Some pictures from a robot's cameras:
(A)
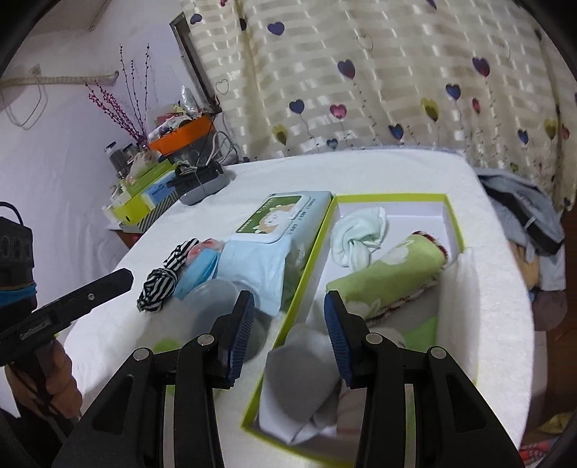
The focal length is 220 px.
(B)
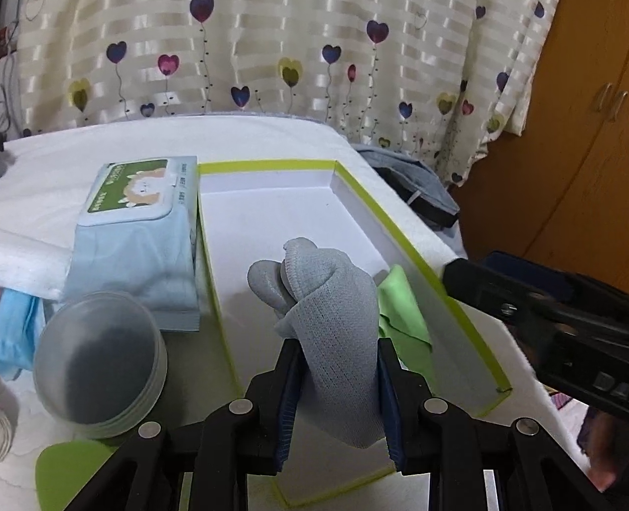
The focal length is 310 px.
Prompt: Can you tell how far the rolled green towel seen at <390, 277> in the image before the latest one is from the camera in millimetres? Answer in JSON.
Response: {"value_mm": 162}

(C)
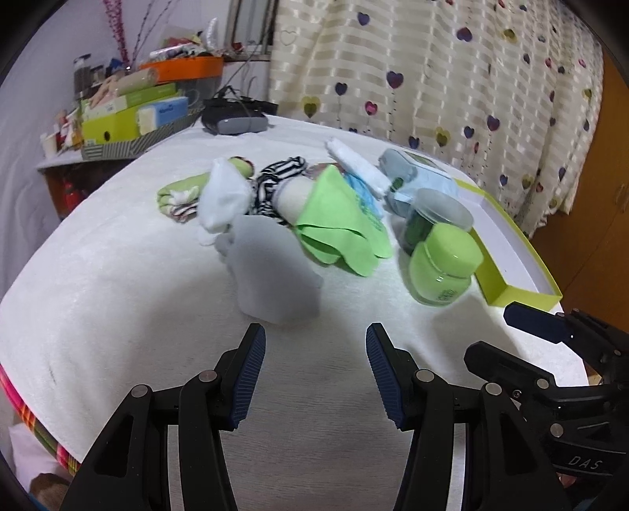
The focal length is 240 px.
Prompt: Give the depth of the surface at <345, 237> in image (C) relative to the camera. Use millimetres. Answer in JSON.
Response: {"value_mm": 191}

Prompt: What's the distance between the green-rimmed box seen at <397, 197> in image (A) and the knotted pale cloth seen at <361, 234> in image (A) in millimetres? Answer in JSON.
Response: {"value_mm": 92}

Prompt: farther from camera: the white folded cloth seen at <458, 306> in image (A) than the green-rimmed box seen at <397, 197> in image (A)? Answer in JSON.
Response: {"value": false}

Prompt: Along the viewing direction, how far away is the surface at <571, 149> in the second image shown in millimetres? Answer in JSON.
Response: {"value_mm": 588}

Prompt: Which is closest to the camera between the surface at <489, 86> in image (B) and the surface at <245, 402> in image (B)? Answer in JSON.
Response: {"value": "surface at <245, 402> in image (B)"}

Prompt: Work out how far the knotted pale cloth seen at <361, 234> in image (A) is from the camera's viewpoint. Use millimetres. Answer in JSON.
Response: {"value_mm": 208}

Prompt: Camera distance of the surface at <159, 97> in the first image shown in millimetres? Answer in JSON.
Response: {"value_mm": 784}

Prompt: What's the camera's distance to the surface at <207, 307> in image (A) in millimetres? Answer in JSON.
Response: {"value_mm": 184}

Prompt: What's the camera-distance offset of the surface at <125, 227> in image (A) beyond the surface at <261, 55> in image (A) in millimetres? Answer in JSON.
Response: {"value_mm": 158}

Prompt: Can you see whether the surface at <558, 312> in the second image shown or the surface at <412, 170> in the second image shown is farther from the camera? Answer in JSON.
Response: {"value": "surface at <412, 170> in the second image shown"}

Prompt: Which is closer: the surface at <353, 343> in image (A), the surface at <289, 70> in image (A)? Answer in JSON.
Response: {"value": "surface at <353, 343> in image (A)"}

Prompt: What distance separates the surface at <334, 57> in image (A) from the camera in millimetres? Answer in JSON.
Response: {"value_mm": 464}

